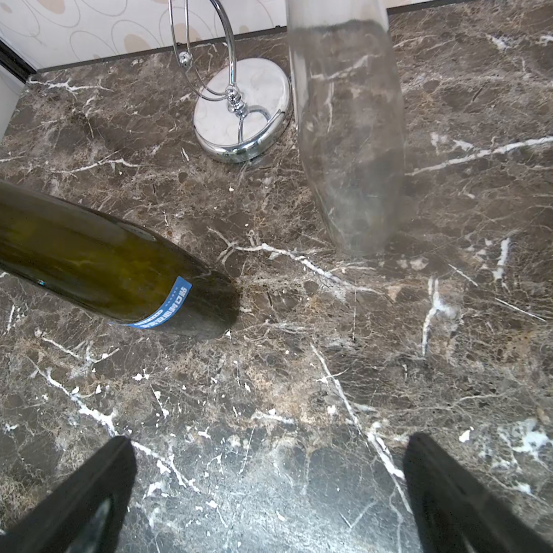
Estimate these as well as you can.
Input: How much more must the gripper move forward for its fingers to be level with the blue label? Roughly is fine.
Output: About 15 cm.
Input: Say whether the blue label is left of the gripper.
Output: Yep.
